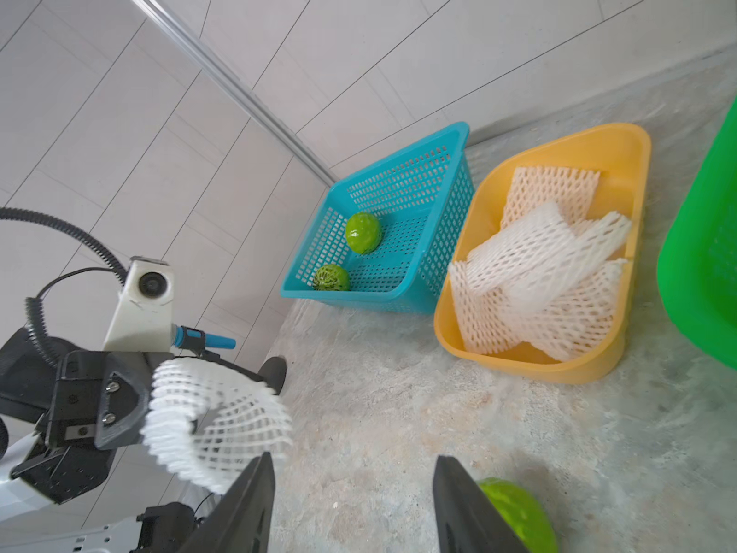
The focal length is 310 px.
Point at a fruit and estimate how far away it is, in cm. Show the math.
Location: (364, 227)
Endpoints: (345, 233), (382, 233)
Size in the image = 382 - 345 = 37 px
Actual size: about 7.0 cm
Depth = focal length * actual size / size in the image = 310 * 7.0 / 37 = 58.6 cm
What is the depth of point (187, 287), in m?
0.732
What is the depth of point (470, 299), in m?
0.340
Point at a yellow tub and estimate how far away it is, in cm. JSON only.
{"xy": [610, 148], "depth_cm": 31.3}
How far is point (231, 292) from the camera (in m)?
0.786
